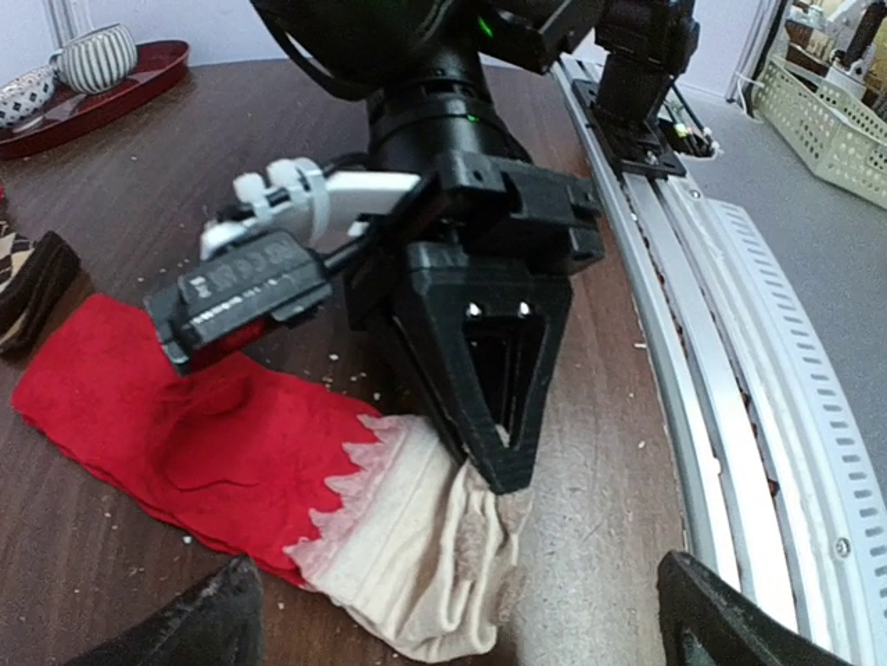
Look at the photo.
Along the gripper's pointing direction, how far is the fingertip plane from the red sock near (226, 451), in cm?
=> 6.7 centimeters ahead.
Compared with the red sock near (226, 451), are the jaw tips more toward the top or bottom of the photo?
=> The jaw tips are closer to the bottom edge than the red sock near (226, 451).
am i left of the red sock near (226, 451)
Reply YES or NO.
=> NO
